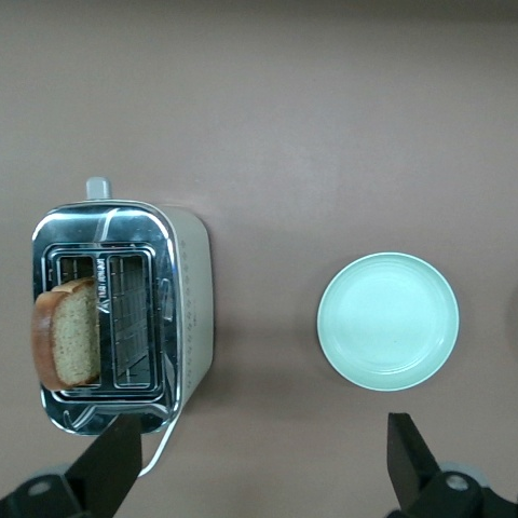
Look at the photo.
farther from camera (the slice near <65, 315> vs the pale green plate):
the pale green plate
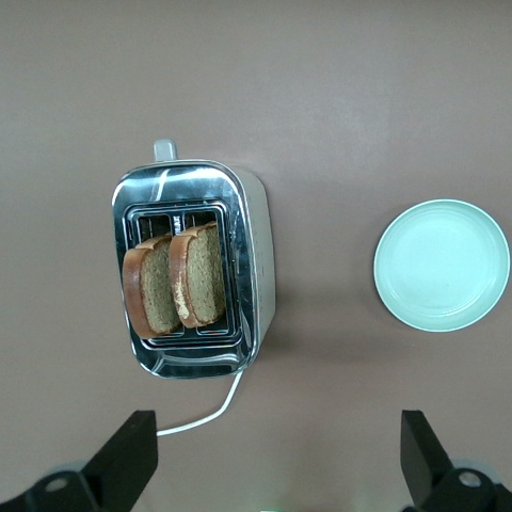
farther from camera (the plate near <442, 258> vs the toaster):
the plate
